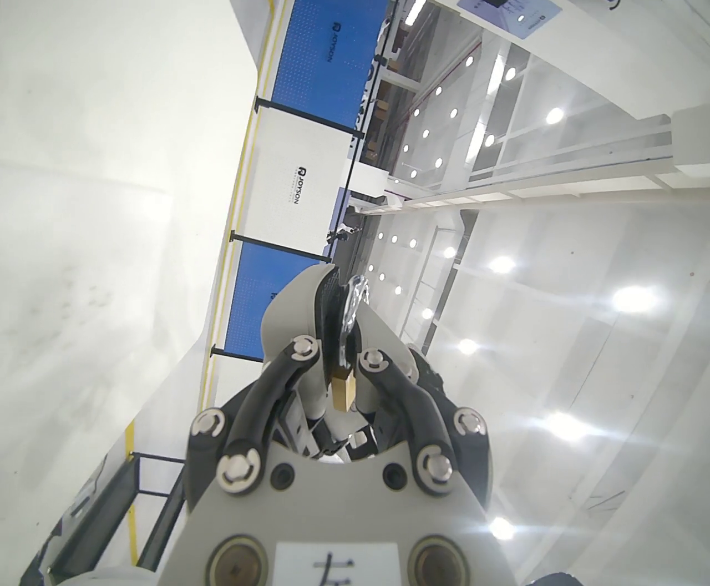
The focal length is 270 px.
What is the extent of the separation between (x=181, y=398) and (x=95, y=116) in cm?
315.9

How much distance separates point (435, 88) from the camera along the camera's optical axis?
6.170 metres

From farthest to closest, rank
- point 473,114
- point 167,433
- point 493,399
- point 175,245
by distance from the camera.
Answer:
1. point 473,114
2. point 493,399
3. point 167,433
4. point 175,245

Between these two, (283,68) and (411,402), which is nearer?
(411,402)

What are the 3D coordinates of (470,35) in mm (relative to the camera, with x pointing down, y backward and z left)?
(-5237, -4981, -2555)

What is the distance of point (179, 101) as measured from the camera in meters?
0.278

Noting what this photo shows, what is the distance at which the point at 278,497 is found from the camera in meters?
0.054

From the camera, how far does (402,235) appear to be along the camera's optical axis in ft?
22.890

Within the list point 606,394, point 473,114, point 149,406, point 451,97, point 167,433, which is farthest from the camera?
point 451,97

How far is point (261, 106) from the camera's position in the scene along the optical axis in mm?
2664

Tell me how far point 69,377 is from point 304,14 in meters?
3.578

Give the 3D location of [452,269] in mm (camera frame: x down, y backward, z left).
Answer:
(-516, -5698, -2324)

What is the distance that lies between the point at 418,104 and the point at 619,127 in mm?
4666

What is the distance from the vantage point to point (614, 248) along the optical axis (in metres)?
3.459

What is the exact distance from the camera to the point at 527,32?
7.560 feet

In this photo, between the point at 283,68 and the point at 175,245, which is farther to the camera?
the point at 283,68

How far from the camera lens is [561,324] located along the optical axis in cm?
383.5

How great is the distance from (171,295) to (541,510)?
5.705m

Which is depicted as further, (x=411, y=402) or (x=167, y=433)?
(x=167, y=433)

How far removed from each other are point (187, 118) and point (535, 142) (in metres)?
5.486

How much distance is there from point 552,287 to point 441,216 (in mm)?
2776

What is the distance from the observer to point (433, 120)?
618.7 cm

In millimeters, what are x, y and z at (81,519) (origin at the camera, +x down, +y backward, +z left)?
(1249, -1283, 1462)
